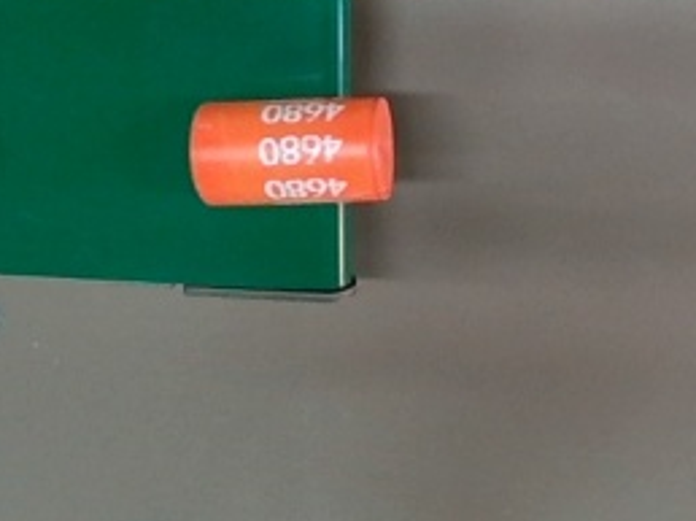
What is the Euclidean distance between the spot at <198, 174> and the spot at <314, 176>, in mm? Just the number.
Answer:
51
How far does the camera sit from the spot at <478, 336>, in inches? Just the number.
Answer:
23.5
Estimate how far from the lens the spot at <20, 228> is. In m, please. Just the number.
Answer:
0.537
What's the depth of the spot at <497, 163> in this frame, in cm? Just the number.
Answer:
55.6
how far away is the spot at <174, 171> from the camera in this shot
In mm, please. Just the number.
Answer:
514
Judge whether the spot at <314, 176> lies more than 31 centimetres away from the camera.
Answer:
yes
